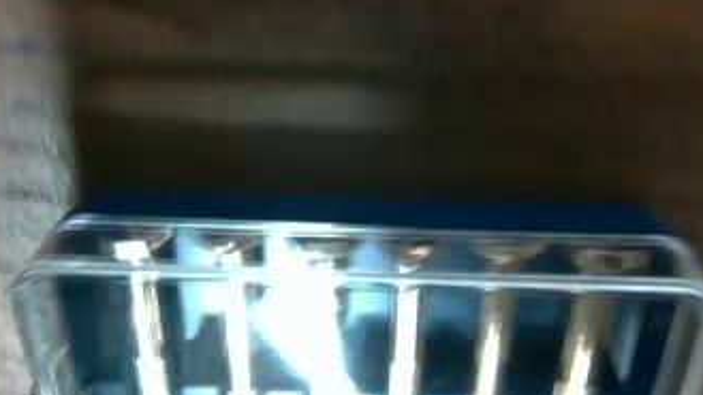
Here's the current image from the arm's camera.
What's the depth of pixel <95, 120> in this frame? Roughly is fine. I'd say 78 millimetres.
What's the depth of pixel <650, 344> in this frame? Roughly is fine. I'd say 69 millimetres.
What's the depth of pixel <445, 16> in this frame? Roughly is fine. I'd say 71 millimetres.
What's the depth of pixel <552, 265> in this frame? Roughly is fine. I'd say 68 millimetres.
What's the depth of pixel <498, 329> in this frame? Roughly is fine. I'd say 68 millimetres.
